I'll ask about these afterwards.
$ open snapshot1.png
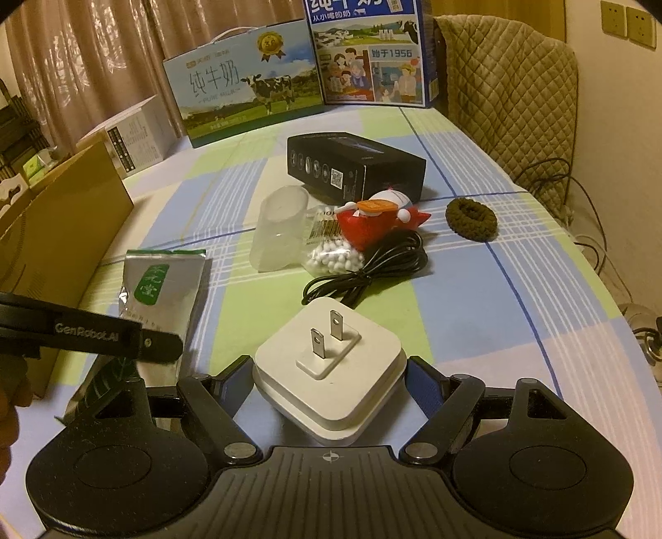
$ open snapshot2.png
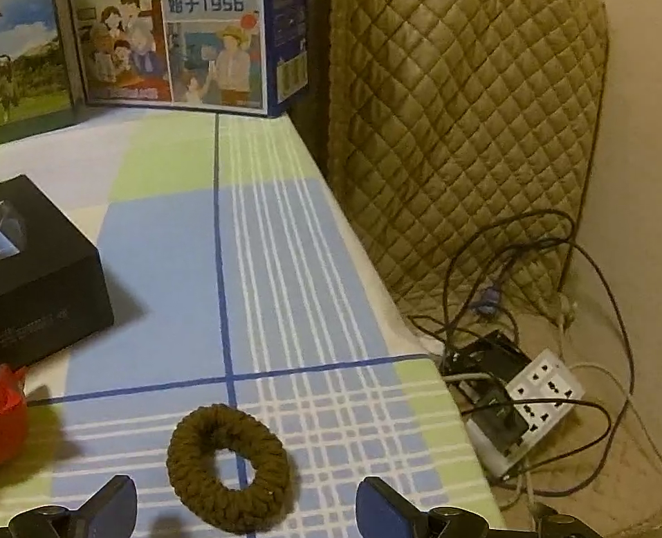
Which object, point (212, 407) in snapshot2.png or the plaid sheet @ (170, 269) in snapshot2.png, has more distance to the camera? The plaid sheet @ (170, 269) in snapshot2.png
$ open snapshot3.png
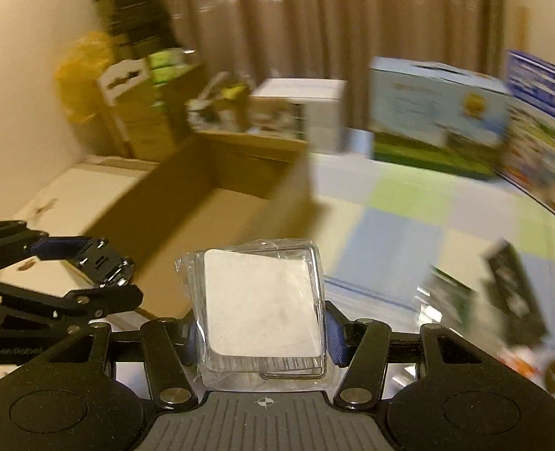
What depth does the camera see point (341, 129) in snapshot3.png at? 63.4 cm
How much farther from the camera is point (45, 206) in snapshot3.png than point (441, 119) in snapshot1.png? 74.1 cm
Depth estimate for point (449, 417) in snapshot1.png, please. 6.9 cm
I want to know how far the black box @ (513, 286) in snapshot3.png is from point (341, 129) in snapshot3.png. 47.0 cm
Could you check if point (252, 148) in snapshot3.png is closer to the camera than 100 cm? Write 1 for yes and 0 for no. 1
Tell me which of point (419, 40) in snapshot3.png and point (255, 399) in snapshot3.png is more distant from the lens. Point (419, 40) in snapshot3.png
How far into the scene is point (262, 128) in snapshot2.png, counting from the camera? 44.1 cm
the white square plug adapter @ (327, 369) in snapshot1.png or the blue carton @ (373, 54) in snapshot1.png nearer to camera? The white square plug adapter
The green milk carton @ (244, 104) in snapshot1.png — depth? 49.2 cm
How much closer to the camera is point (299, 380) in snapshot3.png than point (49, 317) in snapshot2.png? 9.8 cm
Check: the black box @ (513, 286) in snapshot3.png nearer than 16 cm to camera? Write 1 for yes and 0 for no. 0
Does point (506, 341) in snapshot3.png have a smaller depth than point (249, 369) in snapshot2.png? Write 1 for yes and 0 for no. 0
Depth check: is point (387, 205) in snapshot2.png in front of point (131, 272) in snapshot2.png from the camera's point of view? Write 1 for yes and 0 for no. 0
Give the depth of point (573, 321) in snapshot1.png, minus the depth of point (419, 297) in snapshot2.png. -54.7 cm
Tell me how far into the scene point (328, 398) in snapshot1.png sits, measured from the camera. 11.1 cm
